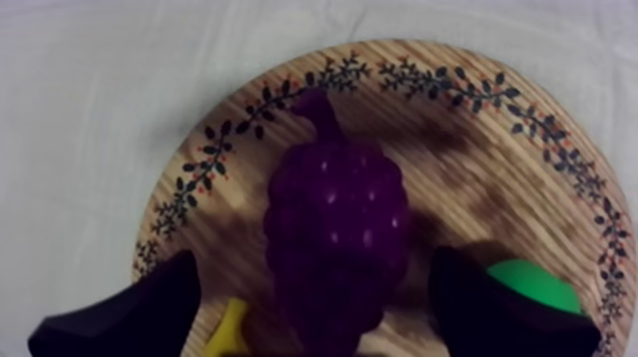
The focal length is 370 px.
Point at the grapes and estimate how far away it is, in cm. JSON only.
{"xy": [337, 223], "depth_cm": 14.2}
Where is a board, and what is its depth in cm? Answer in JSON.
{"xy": [513, 161], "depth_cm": 17.8}
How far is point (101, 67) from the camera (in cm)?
21.2
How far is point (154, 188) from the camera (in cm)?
19.4
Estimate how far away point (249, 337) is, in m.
0.189
